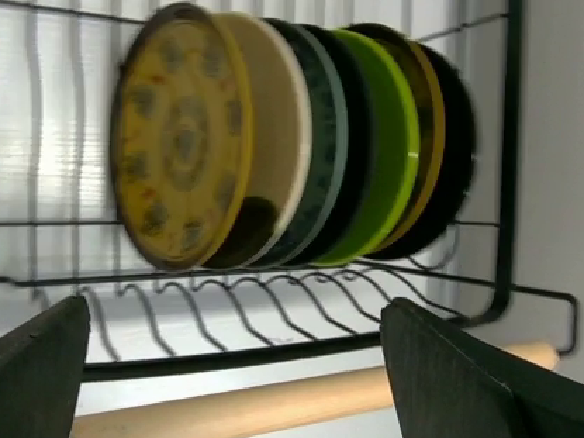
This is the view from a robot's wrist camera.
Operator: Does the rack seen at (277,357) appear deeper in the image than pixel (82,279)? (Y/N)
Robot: N
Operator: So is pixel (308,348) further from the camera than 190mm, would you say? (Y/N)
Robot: Y
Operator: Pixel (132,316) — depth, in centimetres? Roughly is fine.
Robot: 39cm
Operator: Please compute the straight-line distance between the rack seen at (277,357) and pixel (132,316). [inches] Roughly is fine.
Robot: 6in
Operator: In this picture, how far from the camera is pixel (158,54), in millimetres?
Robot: 335mm
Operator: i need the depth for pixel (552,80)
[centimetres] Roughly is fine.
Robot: 52cm
